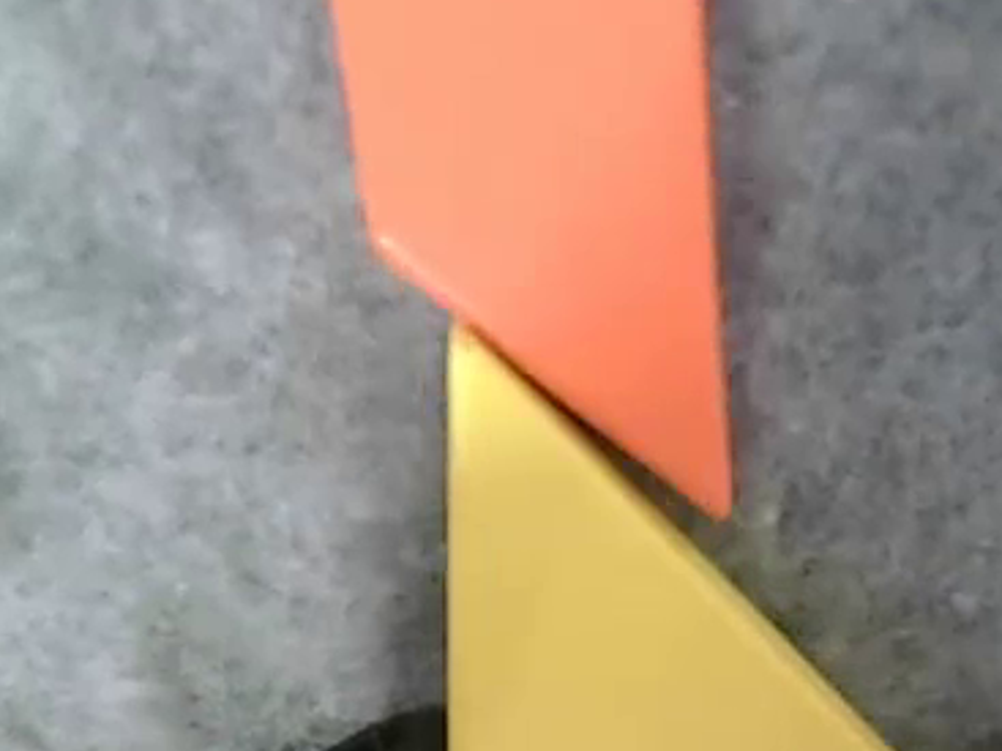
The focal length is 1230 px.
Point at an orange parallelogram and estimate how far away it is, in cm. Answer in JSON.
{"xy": [520, 36], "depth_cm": 8.4}
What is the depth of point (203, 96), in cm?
9.6
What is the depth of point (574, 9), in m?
0.08
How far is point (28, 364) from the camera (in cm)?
10.3
